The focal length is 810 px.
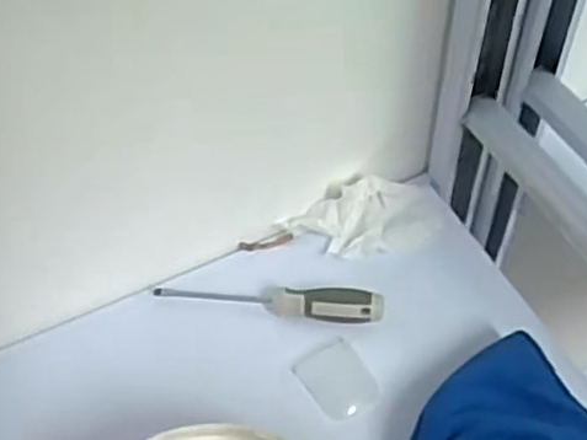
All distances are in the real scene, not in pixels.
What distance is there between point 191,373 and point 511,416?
0.793ft

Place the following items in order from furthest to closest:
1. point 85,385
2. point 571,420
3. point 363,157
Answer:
1. point 363,157
2. point 85,385
3. point 571,420

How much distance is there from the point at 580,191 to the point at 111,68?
0.380 meters

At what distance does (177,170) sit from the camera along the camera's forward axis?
69.0cm

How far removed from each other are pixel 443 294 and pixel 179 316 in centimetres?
21.7

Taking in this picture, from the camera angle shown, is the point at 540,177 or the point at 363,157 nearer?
the point at 540,177

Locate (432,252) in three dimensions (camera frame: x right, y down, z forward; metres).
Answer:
(0.117, 0.027, 0.680)

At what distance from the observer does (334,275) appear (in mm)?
680

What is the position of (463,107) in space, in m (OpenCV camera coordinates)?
(0.139, -0.092, 0.664)

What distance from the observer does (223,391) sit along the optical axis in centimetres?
62.1

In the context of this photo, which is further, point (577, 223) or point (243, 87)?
point (243, 87)

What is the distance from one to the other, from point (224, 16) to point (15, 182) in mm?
216

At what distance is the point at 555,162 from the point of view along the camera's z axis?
2.091 ft

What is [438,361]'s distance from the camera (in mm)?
630

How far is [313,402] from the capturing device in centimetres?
61.7

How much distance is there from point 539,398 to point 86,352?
350mm

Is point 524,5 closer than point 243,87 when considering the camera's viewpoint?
Yes

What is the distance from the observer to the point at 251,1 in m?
0.649

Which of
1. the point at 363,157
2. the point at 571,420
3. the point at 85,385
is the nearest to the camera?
the point at 571,420

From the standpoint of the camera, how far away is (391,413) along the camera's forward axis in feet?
1.998

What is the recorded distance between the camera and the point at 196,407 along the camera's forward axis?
614 millimetres

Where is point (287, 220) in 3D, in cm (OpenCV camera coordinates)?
(-0.6, 0.1, 71.5)

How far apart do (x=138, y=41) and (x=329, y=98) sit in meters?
0.165
